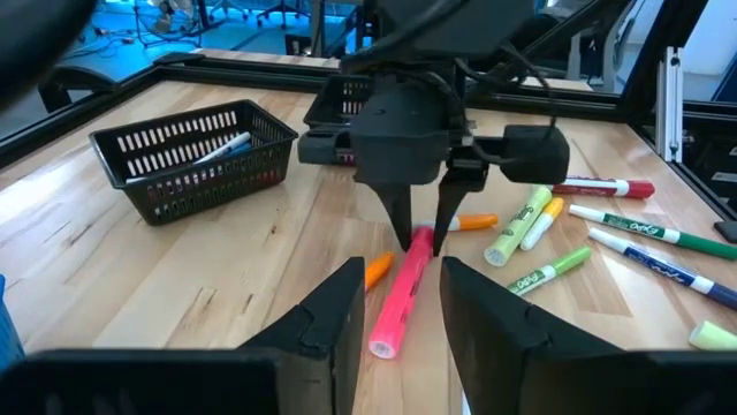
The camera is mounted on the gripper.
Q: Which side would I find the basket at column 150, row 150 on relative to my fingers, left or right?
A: left
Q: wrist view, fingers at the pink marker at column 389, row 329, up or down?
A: Down, as the camera sees it.
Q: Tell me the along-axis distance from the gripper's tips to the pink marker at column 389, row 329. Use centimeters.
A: 9.5 centimeters from the fingertips.
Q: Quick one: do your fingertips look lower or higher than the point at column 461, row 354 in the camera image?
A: The fingertips are higher in the camera image.
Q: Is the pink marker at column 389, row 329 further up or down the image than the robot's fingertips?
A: The pink marker at column 389, row 329 is further down in the image.
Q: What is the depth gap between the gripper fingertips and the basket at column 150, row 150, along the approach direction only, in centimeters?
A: Approx. 26.4 centimeters.
